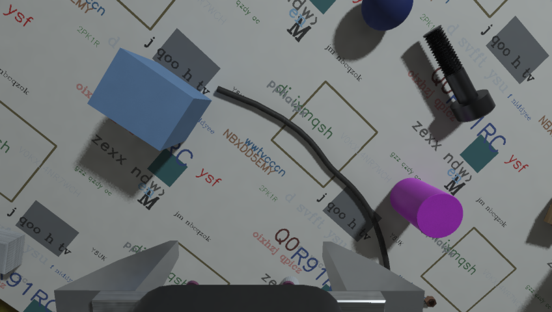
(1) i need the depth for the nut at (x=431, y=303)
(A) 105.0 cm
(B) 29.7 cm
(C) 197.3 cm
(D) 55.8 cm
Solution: B
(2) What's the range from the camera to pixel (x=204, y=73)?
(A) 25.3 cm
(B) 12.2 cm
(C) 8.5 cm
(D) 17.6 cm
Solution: A
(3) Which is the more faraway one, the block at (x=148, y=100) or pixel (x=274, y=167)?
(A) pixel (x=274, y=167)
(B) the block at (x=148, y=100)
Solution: A
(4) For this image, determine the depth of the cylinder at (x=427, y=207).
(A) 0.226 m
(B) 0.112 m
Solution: A
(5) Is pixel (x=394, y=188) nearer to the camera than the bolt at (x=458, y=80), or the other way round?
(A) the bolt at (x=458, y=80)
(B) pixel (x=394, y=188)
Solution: A
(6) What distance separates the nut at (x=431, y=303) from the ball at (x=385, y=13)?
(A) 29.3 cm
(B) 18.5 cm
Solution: A
